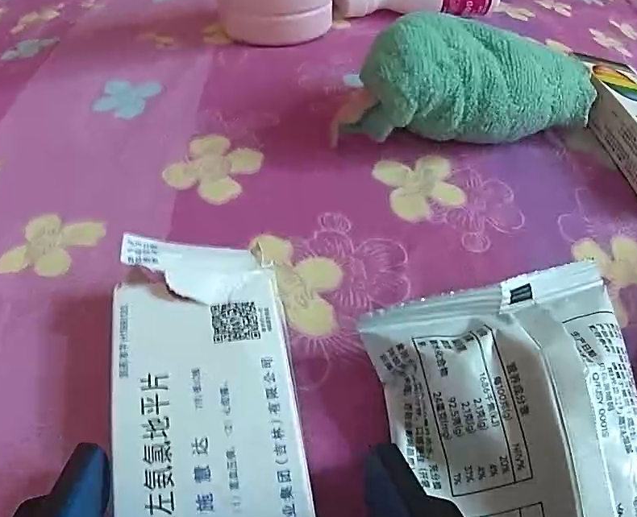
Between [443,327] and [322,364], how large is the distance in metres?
0.037

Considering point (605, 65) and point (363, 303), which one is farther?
point (605, 65)

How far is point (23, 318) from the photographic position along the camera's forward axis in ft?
0.480

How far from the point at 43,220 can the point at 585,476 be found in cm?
20.2

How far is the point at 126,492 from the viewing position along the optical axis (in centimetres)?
9.7

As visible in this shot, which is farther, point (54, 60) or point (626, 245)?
point (54, 60)

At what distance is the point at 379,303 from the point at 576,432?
7.4cm

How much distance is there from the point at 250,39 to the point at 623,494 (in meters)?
0.270

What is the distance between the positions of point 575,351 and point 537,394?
18 mm

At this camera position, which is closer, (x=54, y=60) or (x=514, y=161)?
(x=514, y=161)

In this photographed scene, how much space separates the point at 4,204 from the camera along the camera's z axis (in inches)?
7.18

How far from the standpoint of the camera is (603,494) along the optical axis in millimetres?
95

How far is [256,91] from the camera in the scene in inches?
9.24

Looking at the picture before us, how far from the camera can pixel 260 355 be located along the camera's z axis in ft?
0.412

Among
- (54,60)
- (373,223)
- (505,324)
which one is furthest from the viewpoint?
(54,60)

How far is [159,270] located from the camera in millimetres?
136

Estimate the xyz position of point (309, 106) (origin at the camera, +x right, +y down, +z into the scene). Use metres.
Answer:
(-0.003, -0.071, 0.226)

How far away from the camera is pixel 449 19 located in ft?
0.629

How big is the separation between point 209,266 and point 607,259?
0.153 metres

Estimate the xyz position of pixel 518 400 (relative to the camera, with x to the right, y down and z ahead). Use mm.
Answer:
(50, 33, 111)

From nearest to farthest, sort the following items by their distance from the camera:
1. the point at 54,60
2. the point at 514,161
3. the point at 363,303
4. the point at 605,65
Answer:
the point at 363,303
the point at 514,161
the point at 605,65
the point at 54,60

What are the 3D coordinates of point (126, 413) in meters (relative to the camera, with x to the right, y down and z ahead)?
(-0.047, 0.038, 0.111)

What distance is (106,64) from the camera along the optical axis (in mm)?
261
